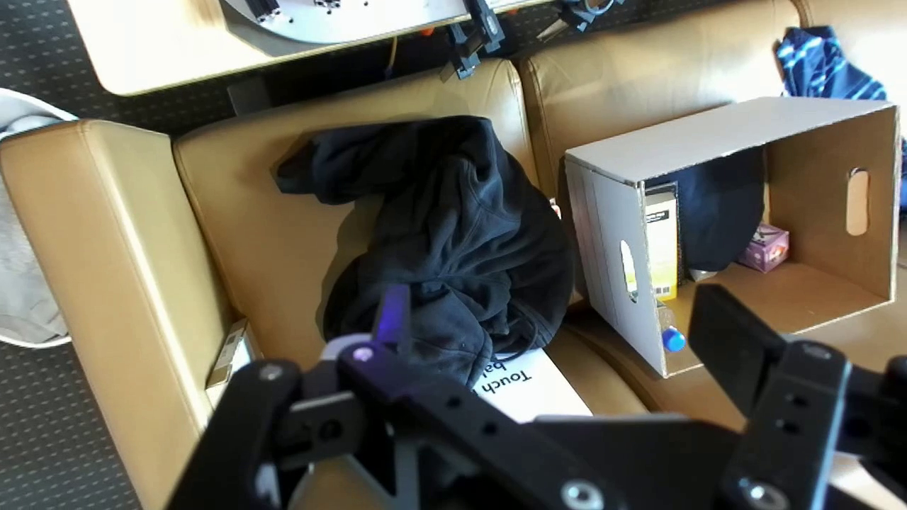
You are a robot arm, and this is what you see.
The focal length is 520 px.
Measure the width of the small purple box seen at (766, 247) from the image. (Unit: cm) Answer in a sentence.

The estimated width of the small purple box seen at (766, 247) is 7.1 cm.

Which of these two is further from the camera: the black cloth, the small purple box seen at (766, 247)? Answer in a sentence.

As for the black cloth and the small purple box seen at (766, 247), the farther away is the small purple box.

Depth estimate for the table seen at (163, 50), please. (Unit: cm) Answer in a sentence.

The estimated depth of the table from the camera is 55.2 cm.

